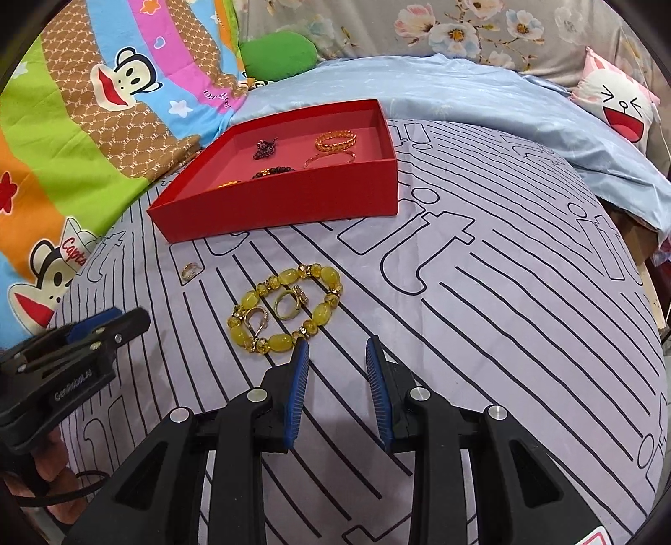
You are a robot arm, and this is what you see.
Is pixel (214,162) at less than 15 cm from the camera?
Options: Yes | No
No
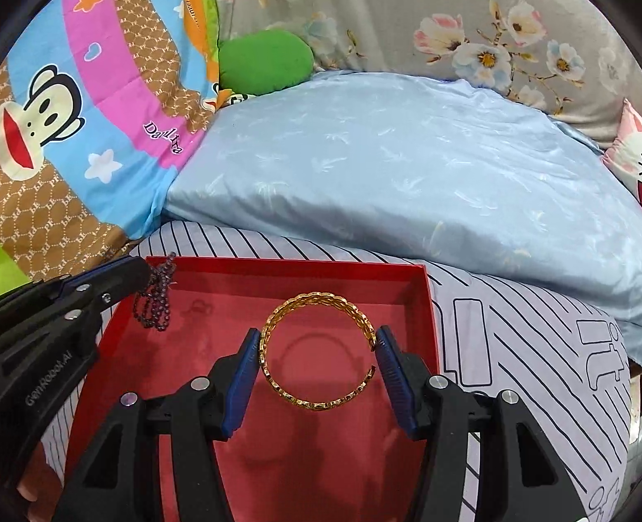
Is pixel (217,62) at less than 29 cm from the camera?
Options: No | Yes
No
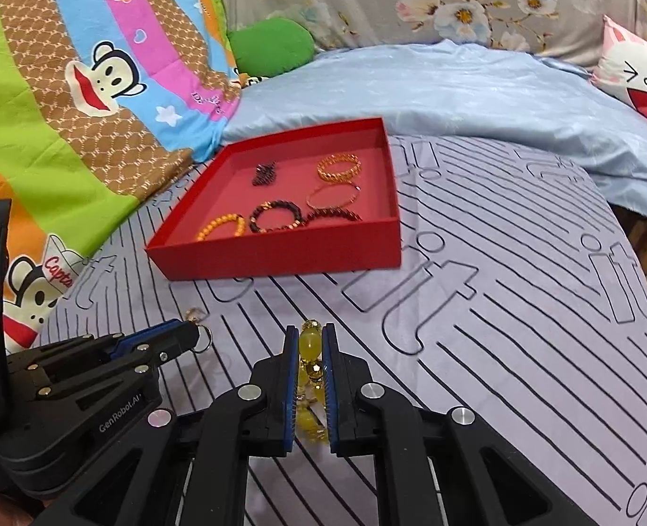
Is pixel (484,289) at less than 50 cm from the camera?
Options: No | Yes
Yes
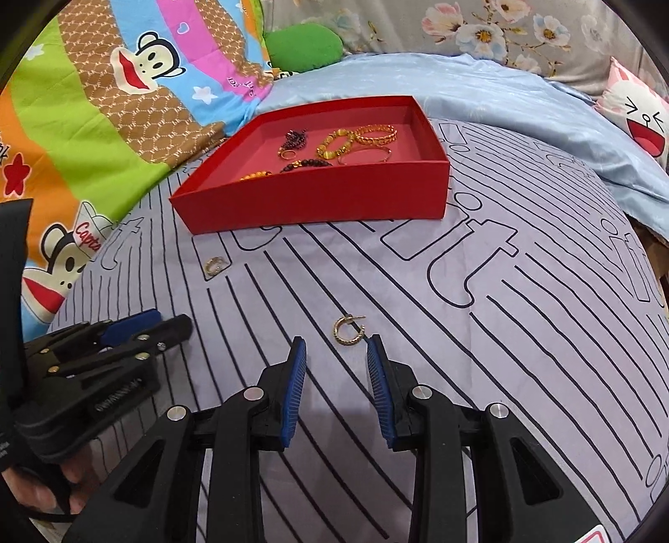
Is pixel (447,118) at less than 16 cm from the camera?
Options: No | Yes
No
